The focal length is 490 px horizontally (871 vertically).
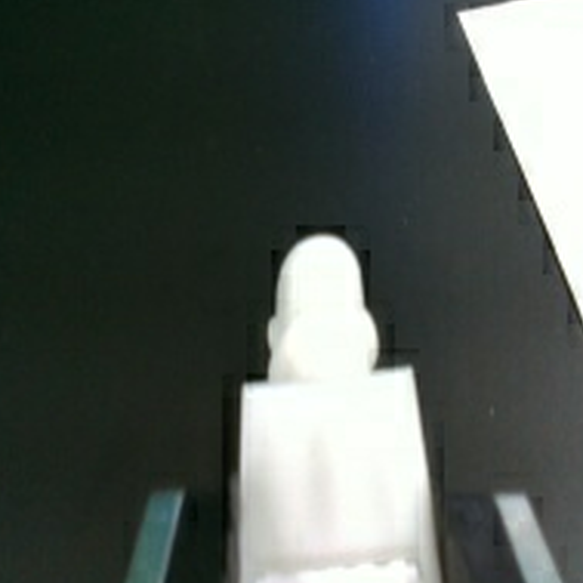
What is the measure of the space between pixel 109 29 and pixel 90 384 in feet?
0.325

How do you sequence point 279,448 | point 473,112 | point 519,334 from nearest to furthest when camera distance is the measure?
point 279,448 → point 519,334 → point 473,112

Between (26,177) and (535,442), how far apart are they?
0.156 meters

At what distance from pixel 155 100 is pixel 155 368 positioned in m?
0.069

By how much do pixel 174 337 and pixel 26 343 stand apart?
4.0 cm

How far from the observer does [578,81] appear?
166 millimetres

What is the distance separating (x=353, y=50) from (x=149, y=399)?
0.104m

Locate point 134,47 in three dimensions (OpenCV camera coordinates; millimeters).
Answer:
(-60, -53, 187)

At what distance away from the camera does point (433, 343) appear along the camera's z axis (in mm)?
127

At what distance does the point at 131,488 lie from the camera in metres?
0.115

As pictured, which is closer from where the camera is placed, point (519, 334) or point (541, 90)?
point (519, 334)

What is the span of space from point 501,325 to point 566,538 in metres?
0.034

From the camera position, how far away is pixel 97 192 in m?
0.156

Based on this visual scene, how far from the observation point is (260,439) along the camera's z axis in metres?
0.070

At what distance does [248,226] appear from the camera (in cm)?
14.7

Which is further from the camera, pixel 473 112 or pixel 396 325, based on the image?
pixel 473 112

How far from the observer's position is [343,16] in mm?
189

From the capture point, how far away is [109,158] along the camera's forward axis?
0.162 metres

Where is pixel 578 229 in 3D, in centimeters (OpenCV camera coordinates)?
(8.3, -1.0, 13.9)

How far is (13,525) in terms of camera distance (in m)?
0.113

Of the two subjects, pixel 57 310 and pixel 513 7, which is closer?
pixel 57 310

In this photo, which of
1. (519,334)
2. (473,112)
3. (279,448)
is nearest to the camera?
(279,448)

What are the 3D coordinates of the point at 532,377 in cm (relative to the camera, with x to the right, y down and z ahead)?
(6.0, 1.2, 12.1)
